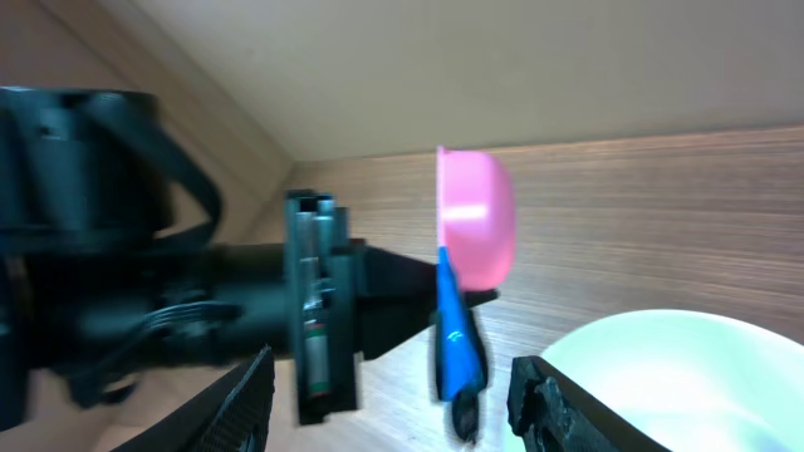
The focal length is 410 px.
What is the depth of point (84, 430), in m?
0.678
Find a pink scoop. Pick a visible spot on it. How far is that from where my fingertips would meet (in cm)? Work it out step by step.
Where the fingertips would meet: pixel (396, 374), depth ≈ 9.5 cm
Pink scoop: pixel (475, 190), depth ≈ 18.1 cm
Forward = object depth - fingertip depth = 18.1 - 9.5 = 8.6 cm
Right of the fingertips ≈ 3.5 cm
Down from the fingertips ≈ -5.0 cm
Total distance = sqrt(forward^2 + right^2 + down^2) = sqrt(8.6^2 + 3.5^2 + (-5.0)^2) = 10.5 cm
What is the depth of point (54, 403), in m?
0.644
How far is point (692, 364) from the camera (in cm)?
22.9
